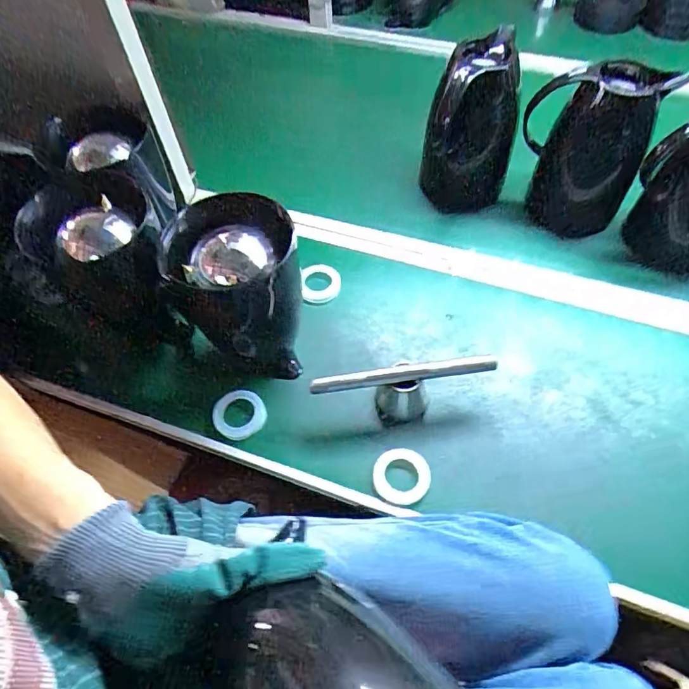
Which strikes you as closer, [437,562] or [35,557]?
[35,557]

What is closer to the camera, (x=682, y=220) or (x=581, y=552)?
(x=581, y=552)

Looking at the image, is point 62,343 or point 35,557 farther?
point 62,343

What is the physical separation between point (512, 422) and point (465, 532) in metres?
0.182

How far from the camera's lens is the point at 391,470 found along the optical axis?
0.526m

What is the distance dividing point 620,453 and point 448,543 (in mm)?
255

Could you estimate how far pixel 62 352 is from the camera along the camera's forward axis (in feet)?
1.950

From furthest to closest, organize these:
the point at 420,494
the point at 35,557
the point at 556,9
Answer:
the point at 556,9, the point at 420,494, the point at 35,557

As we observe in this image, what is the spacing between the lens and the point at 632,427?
0.549 m

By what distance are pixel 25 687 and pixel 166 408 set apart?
0.394 metres

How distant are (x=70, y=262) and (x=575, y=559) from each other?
0.552 m

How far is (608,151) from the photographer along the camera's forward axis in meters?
0.665

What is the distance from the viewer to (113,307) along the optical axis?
0.555m

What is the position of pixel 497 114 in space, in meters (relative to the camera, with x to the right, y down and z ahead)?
(0.208, -0.312, 0.671)

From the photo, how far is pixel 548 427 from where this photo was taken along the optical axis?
554 mm

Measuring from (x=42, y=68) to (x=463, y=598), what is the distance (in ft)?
2.417

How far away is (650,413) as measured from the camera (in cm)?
55.8

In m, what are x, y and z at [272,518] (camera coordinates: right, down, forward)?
(-0.071, 0.172, 0.489)

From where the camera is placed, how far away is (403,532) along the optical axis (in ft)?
1.389

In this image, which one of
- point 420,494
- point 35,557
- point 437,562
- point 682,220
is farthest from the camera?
point 682,220

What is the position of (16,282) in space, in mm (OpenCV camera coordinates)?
(-363, -69, 545)

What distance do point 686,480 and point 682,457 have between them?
0.080ft

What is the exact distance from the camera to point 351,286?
0.687 metres
